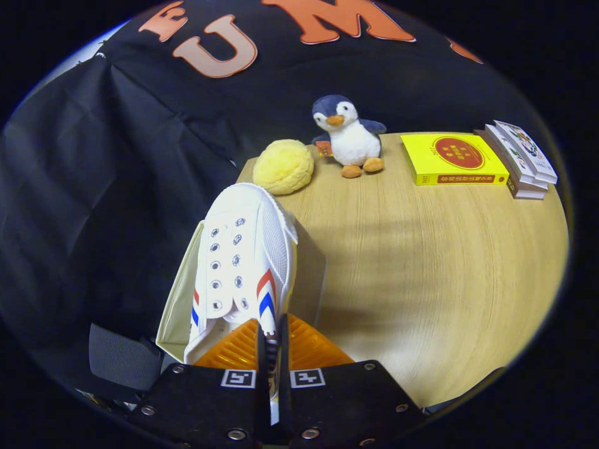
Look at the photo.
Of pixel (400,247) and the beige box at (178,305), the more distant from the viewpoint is pixel (400,247).
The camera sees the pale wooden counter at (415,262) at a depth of 31.5 centimetres.
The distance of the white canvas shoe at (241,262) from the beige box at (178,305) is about 20.6 centimetres.
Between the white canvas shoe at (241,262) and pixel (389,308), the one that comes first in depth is the white canvas shoe at (241,262).
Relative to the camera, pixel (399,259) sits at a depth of 33.1 centimetres.
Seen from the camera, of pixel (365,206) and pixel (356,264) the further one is pixel (365,206).
